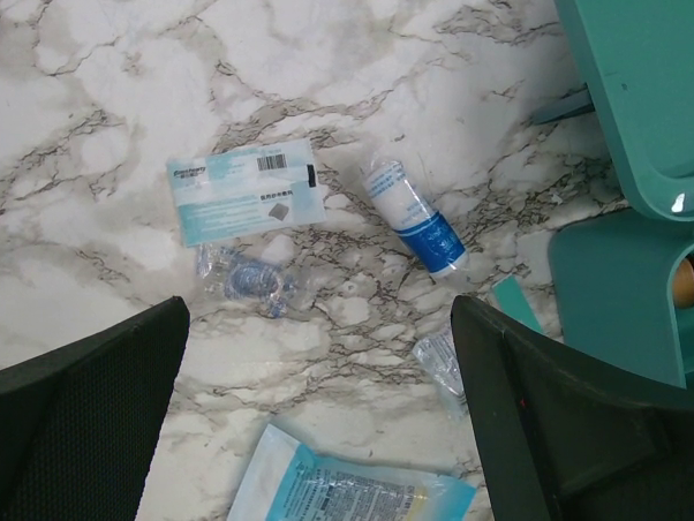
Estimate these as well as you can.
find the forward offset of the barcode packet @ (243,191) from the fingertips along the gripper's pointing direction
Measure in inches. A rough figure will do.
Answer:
6 inches
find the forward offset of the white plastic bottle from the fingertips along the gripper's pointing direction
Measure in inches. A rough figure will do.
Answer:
5 inches
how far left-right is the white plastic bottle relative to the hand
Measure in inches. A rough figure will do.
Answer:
right: 2 inches
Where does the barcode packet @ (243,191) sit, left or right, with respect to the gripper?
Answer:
left
